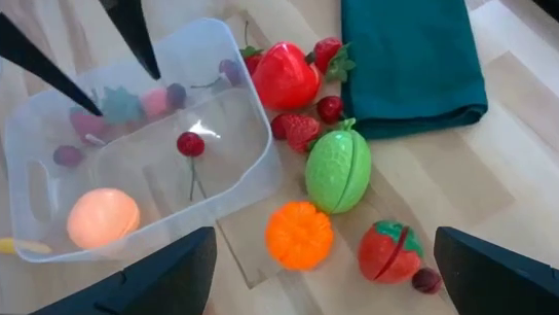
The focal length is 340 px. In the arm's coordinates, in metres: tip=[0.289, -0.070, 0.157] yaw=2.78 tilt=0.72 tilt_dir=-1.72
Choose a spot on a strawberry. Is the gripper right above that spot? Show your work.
Strawberry: pixel (389, 250)
Going straight down, the gripper lands at: (356, 277)
Gap right in the picture ≈ 0.025 m
Gap up in the picture ≈ 0.015 m
Picture right, in the arm's axes = (cos(yaw), sin(yaw)) = (cos(2.78), sin(2.78)) = (-0.935, 0.354)
Picture up, in the arm's axes = (-sin(yaw), cos(yaw)) = (-0.354, -0.935)
Move = gap right × picture right + gap up × picture up = 0.025 × (-0.935, 0.354) + 0.015 × (-0.354, -0.935) = (-0.029, -0.005) m
Target = tip + move = (0.289, -0.070) + (-0.029, -0.005) = (0.260, -0.075) m
Length of the move = √((-0.029)² + (-0.005)²) = 0.029 m
Lined up (within 0.02 m)? 0.029 ≥ 0.02, so no
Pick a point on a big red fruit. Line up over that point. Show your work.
Big red fruit: pixel (284, 75)
Going straight down, the gripper lands at: (356, 277)
Gap right in the picture ≈ -0.050 m
Gap up in the picture ≈ 0.161 m
Picture right, in the arm's axes = (cos(yaw), sin(yaw)) = (cos(2.78), sin(2.78)) = (-0.935, 0.354)
Picture up, in the arm's axes = (-sin(yaw), cos(yaw)) = (-0.354, -0.935)
Move = gap right × picture right + gap up × picture up = -0.050 × (-0.935, 0.354) + 0.161 × (-0.354, -0.935) = (-0.010, -0.168) m
Target = tip + move = (0.289, -0.070) + (-0.010, -0.168) = (0.279, -0.238) m
Length of the move = √((-0.010)² + (-0.168)²) = 0.168 m
Lined up already (within 0.02 m)? 0.168 ≥ 0.02, so no
